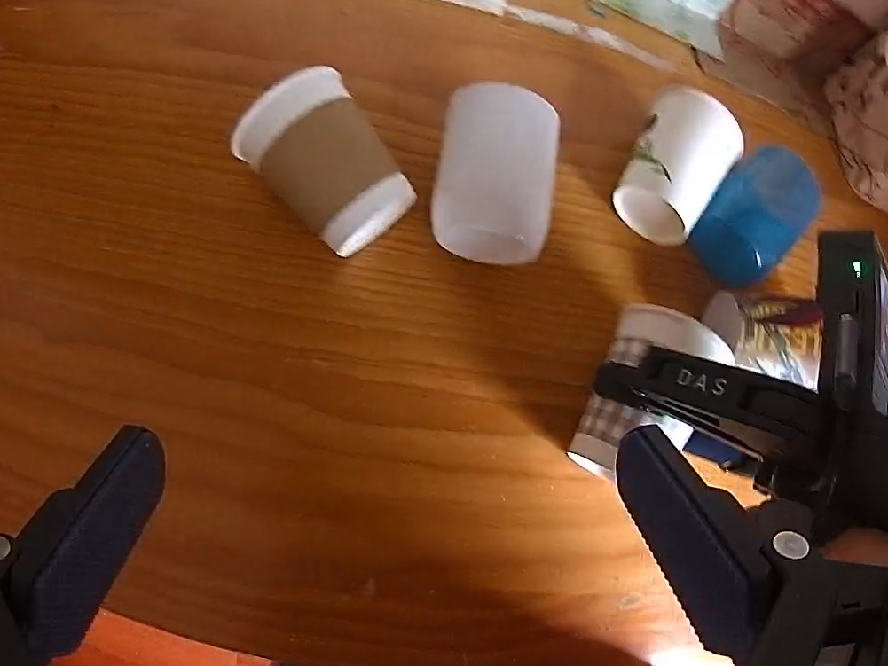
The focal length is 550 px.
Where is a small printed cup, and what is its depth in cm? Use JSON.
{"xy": [302, 136], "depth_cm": 25.9}
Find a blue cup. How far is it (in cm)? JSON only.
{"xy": [766, 199], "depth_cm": 29.6}
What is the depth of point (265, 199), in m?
0.313
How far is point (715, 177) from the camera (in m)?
0.294
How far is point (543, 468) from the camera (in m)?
0.279
